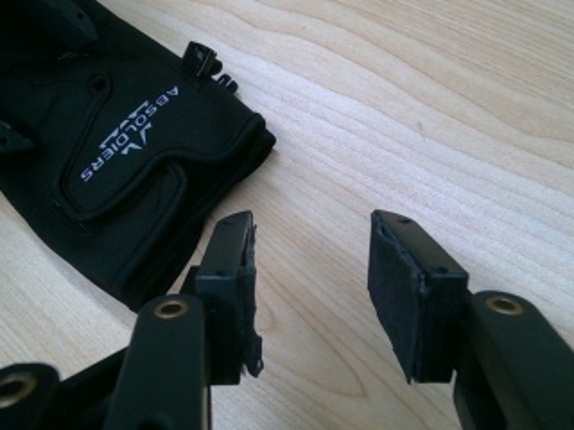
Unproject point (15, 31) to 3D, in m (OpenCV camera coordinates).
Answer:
(-0.131, -0.088, 0.183)

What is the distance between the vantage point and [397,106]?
0.171 m

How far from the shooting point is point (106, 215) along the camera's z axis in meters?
0.142

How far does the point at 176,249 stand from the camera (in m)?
0.149

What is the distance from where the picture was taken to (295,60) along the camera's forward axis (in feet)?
0.608

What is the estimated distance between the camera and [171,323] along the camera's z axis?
0.065 metres

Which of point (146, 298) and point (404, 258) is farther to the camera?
point (146, 298)

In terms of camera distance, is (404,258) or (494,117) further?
(494,117)

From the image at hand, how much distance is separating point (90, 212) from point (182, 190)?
3.4 cm

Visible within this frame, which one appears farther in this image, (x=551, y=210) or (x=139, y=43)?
(x=139, y=43)

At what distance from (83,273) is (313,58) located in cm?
13.7

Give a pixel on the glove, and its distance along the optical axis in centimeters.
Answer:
(124, 153), 14.4 centimeters

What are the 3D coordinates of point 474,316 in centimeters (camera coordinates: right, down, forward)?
(3.2, 1.8, 6.8)

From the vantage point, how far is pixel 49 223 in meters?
0.149

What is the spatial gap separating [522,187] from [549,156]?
0.058ft

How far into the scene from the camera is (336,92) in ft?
0.581

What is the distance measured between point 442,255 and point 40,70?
0.635 feet

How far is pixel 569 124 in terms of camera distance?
0.526 ft
